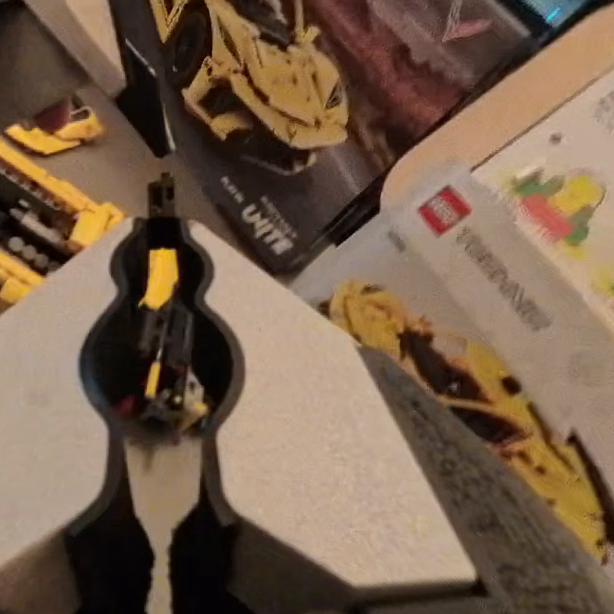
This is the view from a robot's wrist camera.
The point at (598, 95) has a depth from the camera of 47.8 cm.
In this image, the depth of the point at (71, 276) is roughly 10.5 cm.
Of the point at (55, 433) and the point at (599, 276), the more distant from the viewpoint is the point at (599, 276).
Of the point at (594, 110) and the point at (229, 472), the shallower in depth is the point at (229, 472).
